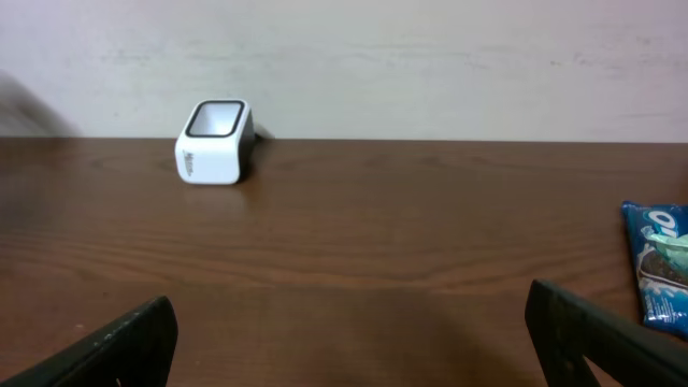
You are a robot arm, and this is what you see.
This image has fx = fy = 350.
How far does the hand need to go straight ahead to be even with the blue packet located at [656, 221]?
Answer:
23.8 cm.
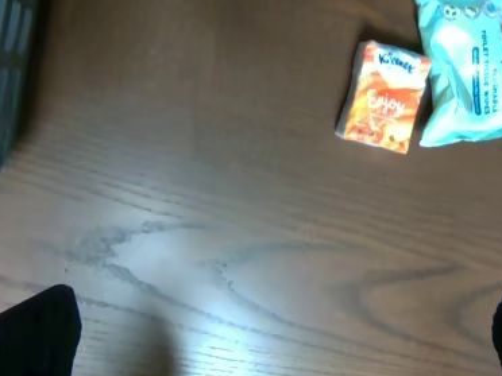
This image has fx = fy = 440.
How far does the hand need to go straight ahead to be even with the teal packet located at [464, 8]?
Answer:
25.5 cm.
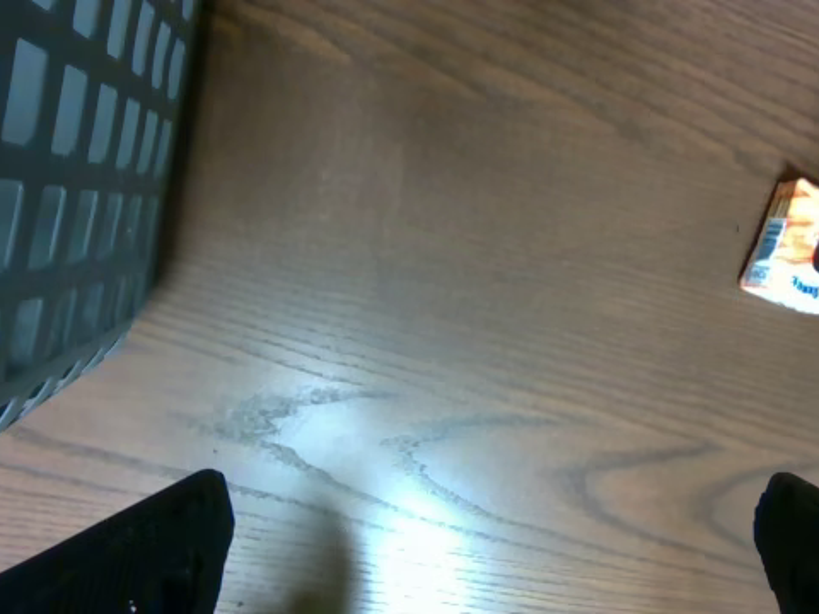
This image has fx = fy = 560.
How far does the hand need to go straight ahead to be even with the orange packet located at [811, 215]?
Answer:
25.8 cm.
